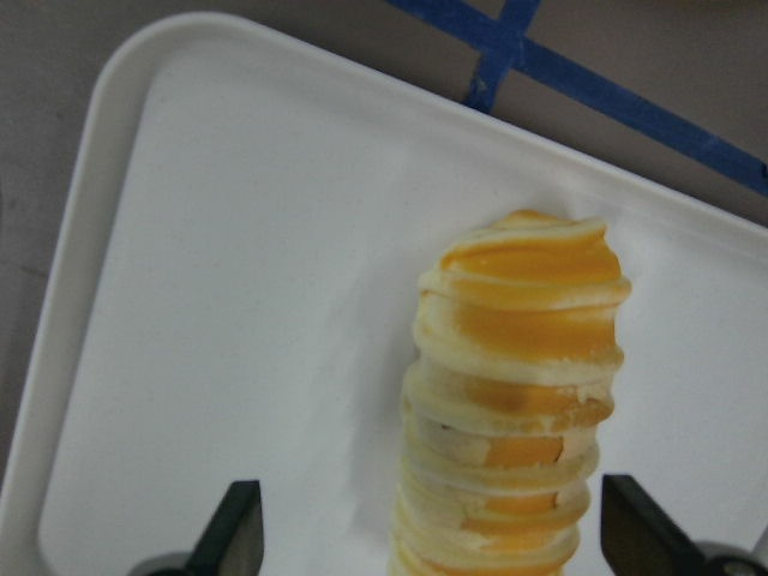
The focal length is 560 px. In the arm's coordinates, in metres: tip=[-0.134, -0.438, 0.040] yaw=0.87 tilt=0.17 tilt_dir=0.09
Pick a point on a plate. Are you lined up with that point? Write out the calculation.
Plate: pixel (268, 192)
Spot straight below the gripper: (417, 460)
Gap right in the image: about -0.043 m
Gap up in the image: about 0.083 m
Image right, in the arm's axes = (cos(yaw), sin(yaw)) = (cos(0.87), sin(0.87)) = (0.645, 0.764)
Image up, in the arm's axes = (-sin(yaw), cos(yaw)) = (-0.764, 0.645)
Move = gap right * image right + gap up * image up = -0.043 * (0.645, 0.764) + 0.083 * (-0.764, 0.645) = (-0.091, 0.021) m
New position = tip + move = (-0.134, -0.438) + (-0.091, 0.021) = (-0.225, -0.417) m
Length of the move = sqrt((-0.091)^2 + 0.021^2) = 0.093 m
Lined up (within 0.02 m)? 0.093 >= 0.02, so no
